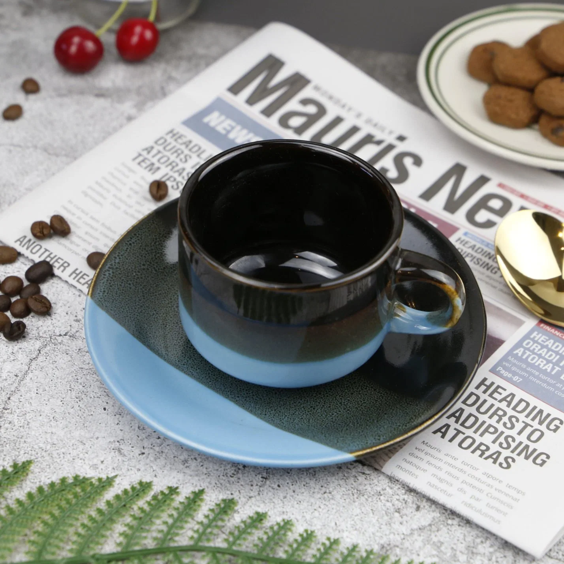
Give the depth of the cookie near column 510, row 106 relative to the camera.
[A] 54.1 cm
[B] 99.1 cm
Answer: [A]
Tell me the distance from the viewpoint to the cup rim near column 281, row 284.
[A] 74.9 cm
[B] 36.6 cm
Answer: [B]
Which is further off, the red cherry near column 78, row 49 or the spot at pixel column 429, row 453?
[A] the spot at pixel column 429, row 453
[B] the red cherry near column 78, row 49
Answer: [B]
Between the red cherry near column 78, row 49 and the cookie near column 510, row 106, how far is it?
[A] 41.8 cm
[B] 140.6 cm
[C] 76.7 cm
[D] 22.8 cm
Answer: [D]
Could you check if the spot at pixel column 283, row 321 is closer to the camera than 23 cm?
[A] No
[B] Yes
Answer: [A]
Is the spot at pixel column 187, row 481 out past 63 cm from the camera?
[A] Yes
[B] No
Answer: [B]
